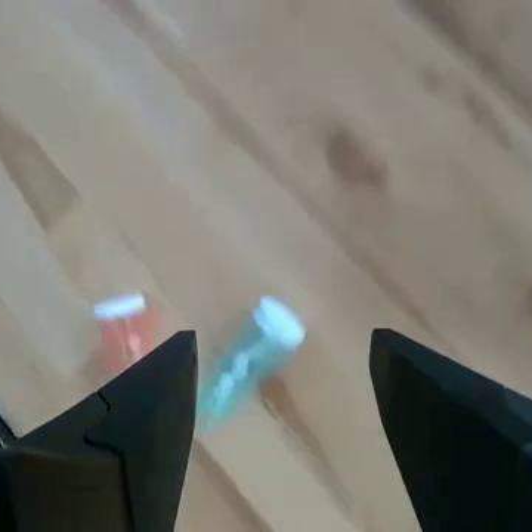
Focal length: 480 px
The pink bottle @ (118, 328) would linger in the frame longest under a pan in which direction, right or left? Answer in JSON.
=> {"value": "left"}
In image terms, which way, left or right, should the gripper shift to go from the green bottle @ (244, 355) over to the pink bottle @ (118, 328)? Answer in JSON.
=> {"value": "left"}
